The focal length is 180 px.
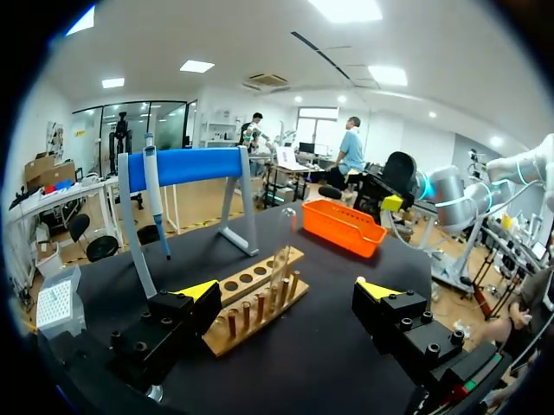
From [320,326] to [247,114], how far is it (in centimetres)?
554.7

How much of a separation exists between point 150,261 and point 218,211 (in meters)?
2.321

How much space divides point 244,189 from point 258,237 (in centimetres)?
19.0

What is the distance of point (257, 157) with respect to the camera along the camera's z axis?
3.191 meters

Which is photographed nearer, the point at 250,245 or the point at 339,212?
the point at 250,245

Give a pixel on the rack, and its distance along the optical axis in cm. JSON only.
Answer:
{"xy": [260, 303], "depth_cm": 26.5}

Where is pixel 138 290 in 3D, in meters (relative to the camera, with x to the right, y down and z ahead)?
(-0.316, 0.158, 0.272)

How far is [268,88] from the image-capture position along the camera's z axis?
4.119 m

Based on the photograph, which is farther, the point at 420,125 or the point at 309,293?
the point at 420,125

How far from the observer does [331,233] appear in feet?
1.936

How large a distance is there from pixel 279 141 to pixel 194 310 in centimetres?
352.8

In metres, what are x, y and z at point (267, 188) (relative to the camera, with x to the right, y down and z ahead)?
(-0.282, -0.406, 2.656)

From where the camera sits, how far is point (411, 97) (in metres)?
2.385

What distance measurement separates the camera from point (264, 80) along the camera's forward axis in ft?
11.415

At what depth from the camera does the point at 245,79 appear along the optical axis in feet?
11.261

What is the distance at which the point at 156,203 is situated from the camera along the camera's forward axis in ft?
0.823

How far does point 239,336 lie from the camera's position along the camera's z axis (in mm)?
241

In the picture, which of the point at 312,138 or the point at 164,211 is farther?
the point at 312,138
